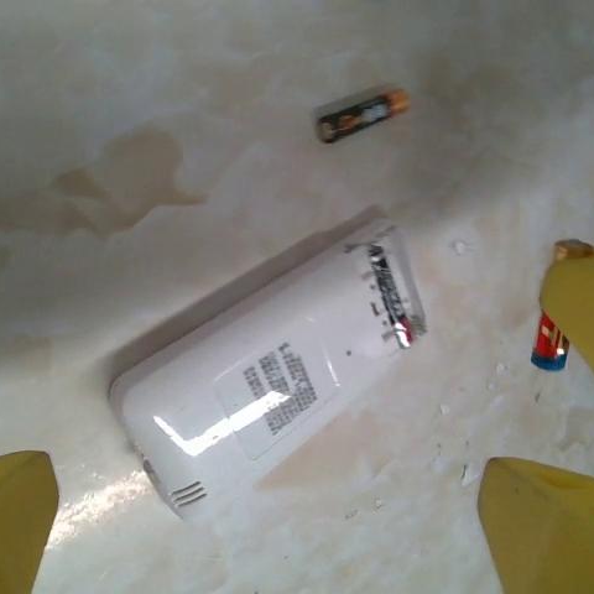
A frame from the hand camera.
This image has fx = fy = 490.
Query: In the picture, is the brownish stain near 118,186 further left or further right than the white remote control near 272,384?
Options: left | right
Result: left
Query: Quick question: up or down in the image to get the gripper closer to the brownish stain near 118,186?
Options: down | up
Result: up
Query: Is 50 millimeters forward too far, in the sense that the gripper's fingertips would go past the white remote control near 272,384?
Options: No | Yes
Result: No
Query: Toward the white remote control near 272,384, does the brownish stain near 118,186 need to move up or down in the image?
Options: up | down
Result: down
